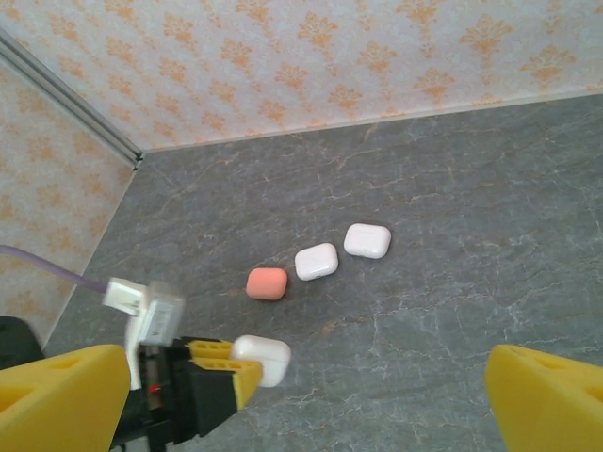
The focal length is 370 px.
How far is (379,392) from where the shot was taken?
0.399 metres

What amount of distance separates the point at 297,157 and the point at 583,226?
0.418m

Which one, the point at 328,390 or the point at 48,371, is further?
the point at 328,390

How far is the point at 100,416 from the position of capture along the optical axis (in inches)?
3.23

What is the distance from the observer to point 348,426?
1.293 ft

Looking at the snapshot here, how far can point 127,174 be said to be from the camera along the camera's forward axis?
0.916 m

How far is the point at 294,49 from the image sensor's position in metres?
0.555

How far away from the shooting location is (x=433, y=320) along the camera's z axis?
0.413m

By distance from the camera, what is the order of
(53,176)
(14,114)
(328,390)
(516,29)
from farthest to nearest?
1. (53,176)
2. (14,114)
3. (516,29)
4. (328,390)

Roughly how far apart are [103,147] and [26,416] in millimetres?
929

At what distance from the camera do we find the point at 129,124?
831 mm

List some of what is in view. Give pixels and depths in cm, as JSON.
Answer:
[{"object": "held white case", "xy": [265, 358], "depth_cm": 33.6}, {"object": "grey marbled table", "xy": [471, 236], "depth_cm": 44.4}, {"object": "salmon-red case", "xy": [266, 283], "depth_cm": 50.8}]

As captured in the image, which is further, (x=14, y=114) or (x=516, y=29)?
(x=14, y=114)

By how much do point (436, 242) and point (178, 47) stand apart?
1.674 feet

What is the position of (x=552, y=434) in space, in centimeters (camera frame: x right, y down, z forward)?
(4.7, 4.0, 7.0)

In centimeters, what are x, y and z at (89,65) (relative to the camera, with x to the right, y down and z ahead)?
(-41.1, -30.0, 69.3)

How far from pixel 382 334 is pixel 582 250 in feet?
0.760

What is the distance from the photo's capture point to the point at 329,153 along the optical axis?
61.5cm
